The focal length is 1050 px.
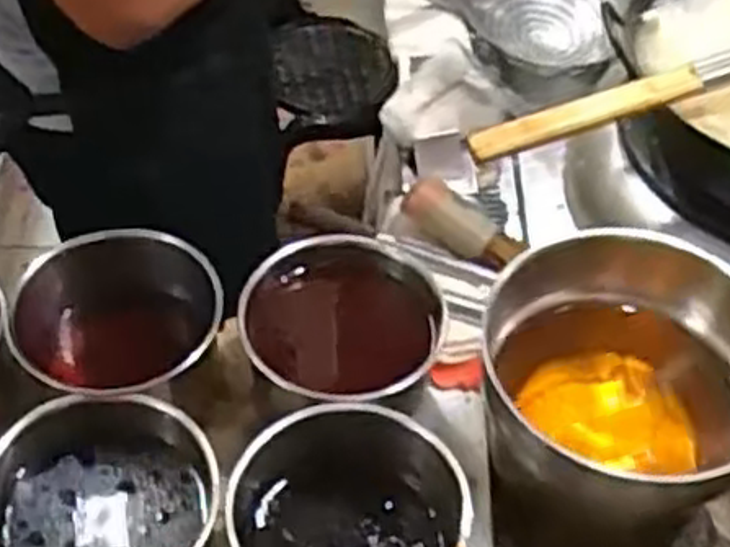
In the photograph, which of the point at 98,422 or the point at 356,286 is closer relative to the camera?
the point at 98,422

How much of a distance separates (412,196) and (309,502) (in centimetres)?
33.4

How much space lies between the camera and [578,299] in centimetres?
88.3

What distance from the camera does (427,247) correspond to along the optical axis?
1.02m

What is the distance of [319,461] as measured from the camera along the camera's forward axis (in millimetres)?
820

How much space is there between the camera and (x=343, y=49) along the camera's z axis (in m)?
1.77

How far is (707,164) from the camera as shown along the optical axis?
102.8 cm

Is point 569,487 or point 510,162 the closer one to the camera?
point 569,487

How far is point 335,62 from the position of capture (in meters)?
1.80

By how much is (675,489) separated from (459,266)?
323mm

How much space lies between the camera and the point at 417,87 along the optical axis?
1.13 meters

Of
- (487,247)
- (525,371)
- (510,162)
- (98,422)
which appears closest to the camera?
(98,422)

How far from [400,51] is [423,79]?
14.3 centimetres

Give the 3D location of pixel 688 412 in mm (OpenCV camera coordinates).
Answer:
(262, 113, 869)

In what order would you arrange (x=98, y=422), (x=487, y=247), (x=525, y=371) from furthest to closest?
(x=487, y=247), (x=525, y=371), (x=98, y=422)

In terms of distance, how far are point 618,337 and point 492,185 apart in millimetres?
364

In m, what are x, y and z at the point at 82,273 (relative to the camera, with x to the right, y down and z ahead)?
(-0.248, 0.000, 0.913)

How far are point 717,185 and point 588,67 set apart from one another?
302 mm

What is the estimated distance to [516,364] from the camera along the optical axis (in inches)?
35.31

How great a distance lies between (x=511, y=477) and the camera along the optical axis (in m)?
0.87

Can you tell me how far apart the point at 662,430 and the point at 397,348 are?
228 mm

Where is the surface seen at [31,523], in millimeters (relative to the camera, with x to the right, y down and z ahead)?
(-248, 185, 774)

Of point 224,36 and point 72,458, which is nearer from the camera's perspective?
point 72,458
